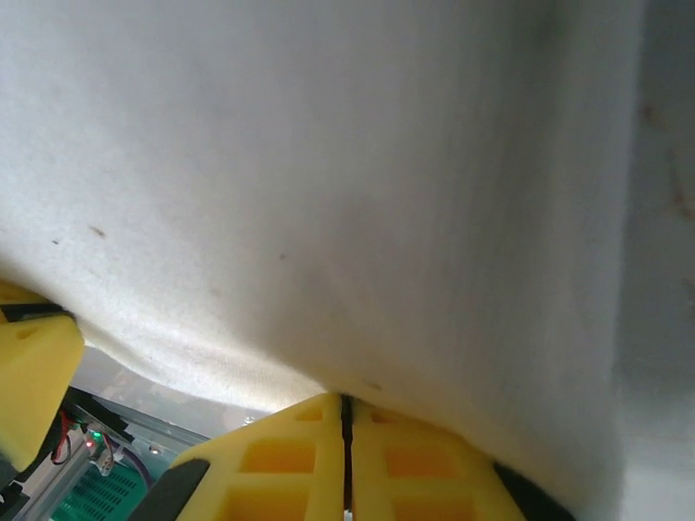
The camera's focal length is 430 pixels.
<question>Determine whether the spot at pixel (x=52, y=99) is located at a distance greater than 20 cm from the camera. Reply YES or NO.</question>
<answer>NO</answer>
